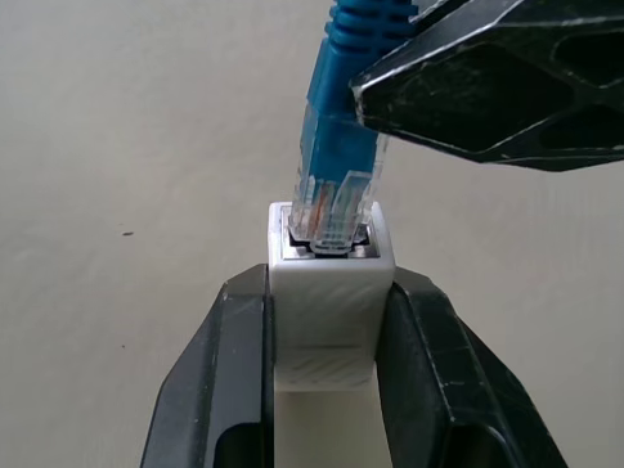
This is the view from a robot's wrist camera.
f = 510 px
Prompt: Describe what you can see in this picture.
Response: A blue network cable plug with a clear tip is at the opening of a small white boxy coupler held between two dark gripper fingers, with another dark gripper part holding the plug above a plain pale surface.

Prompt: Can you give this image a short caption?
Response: Plugging a blue network cable into a white coupler

Prompt: Does the tiny white boxy plastic coupler at column 328, row 309 fall at a range of less than 5 cm from the camera? Return a boolean.
Response: False

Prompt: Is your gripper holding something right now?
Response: Yes, it is.

Prompt: Quick one: the surface at column 121, row 350 nearer the lens than the surface at column 333, row 13? Return a boolean.
Response: False

Prompt: Under 4 cm from the camera, the surface at column 197, row 274? Return a boolean.
Response: False

